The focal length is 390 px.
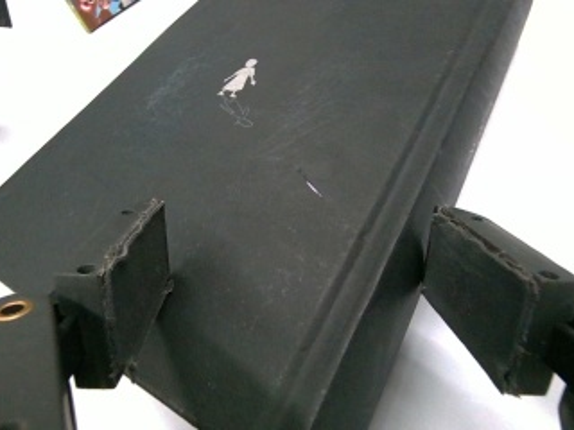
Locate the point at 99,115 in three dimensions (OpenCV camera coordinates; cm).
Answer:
(-7.9, -4.2, 16.0)

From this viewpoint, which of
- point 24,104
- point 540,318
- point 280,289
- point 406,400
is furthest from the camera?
point 24,104

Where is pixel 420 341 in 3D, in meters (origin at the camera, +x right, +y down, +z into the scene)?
(0.038, 0.036, 0.114)

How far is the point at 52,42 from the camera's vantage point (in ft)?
1.006

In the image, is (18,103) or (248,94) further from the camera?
(18,103)

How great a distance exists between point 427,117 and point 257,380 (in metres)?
0.077

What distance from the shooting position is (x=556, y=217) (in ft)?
0.439

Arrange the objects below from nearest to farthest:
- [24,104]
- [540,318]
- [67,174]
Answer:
[540,318] < [67,174] < [24,104]

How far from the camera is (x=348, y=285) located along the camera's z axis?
0.083m

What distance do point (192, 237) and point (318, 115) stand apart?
5.3 cm

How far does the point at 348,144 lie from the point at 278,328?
0.051 meters

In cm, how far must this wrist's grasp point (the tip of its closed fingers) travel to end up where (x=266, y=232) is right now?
2.0

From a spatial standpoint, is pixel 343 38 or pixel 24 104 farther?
pixel 24 104

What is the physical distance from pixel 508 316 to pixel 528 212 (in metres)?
0.082

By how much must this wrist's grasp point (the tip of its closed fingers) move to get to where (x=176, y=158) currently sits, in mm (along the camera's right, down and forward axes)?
(-38, -25, 11)

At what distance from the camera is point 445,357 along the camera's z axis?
116 mm

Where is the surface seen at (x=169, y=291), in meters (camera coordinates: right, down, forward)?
(-0.028, 0.018, 0.092)

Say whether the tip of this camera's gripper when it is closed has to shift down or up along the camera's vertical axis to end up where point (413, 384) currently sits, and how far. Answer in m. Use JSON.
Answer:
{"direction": "down", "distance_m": 0.042}

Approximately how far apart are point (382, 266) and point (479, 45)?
0.086 metres

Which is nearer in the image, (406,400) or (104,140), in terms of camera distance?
(406,400)

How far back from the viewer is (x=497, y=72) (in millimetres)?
153

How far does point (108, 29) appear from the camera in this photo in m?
0.299

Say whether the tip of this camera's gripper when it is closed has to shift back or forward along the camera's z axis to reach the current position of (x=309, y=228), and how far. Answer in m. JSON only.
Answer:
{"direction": "back", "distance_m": 0.020}

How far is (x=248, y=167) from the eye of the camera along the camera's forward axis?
0.360 feet

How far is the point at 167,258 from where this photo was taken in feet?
0.291

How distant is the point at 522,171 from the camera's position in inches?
5.83

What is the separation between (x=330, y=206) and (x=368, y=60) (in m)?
0.066
